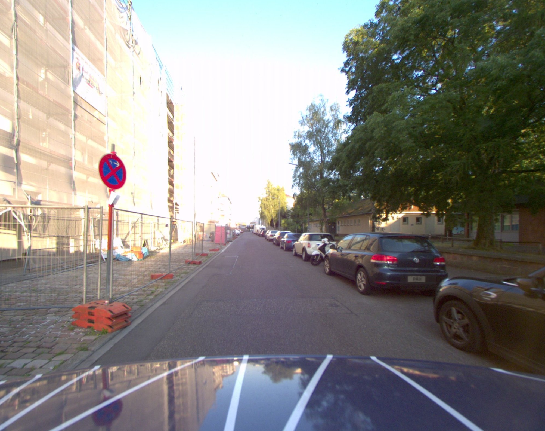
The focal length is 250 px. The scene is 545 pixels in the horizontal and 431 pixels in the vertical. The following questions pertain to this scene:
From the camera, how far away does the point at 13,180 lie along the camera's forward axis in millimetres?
7075

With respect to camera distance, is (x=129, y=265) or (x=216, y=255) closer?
(x=129, y=265)

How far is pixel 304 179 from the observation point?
1043 inches

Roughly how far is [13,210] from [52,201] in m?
3.96

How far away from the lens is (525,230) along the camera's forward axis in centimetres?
2083

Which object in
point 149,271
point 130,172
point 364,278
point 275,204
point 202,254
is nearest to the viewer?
point 364,278

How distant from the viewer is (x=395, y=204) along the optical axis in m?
13.4

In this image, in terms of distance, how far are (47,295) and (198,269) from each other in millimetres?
5413

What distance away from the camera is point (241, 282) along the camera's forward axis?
7726 millimetres

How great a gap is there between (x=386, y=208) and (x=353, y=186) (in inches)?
132

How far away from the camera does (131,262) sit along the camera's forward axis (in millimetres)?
11057

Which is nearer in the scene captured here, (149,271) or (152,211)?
(149,271)

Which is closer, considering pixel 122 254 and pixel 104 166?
pixel 104 166

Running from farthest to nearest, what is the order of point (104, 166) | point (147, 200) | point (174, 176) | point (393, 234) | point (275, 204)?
point (275, 204) → point (393, 234) → point (174, 176) → point (147, 200) → point (104, 166)

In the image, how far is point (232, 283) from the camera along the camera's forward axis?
7729 mm

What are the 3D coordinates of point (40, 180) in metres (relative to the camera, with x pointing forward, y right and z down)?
(8.07, -8.28, -1.26)

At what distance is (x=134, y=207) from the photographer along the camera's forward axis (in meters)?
15.1

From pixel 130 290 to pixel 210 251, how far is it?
37.6 feet

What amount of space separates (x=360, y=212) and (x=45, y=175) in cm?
3159

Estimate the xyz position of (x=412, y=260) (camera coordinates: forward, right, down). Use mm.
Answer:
(5519, 2908, 981)

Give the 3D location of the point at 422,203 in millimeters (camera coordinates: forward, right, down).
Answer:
(12683, 7018, -529)

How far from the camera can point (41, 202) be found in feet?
31.6

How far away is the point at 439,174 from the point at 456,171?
3.90 meters
